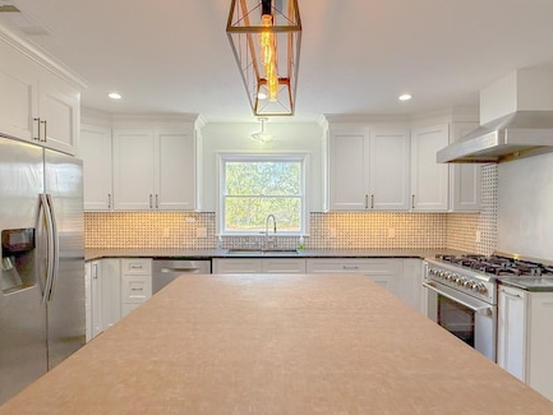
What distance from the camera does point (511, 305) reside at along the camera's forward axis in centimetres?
252

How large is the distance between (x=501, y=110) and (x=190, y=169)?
2.95m

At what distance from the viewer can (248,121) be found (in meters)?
4.61

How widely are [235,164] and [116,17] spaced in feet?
8.70

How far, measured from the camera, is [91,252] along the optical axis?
417 centimetres

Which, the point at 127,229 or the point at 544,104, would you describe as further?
the point at 127,229

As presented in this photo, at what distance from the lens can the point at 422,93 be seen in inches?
139

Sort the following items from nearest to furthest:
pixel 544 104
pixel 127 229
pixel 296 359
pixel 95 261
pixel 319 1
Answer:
pixel 296 359
pixel 319 1
pixel 544 104
pixel 95 261
pixel 127 229

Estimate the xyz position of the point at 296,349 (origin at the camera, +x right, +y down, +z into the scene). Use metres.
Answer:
(0.06, 0.41, 1.12)

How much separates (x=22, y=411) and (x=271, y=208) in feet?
13.0

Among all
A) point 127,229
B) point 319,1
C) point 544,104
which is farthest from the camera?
point 127,229

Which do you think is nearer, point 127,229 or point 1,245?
point 1,245

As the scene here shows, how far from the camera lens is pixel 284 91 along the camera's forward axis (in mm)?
3460

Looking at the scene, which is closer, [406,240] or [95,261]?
[95,261]

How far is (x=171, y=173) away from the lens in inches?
167

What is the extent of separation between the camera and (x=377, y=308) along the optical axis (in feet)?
5.24

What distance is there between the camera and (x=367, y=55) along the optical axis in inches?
104

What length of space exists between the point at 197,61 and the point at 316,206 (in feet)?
7.79

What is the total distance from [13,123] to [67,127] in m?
0.65

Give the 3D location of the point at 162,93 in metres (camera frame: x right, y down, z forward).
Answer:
(-1.02, -1.01, 3.49)

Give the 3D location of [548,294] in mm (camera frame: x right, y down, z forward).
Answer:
(1667, 534, 2388)

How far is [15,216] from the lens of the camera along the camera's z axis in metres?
2.24

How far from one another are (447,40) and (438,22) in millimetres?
275
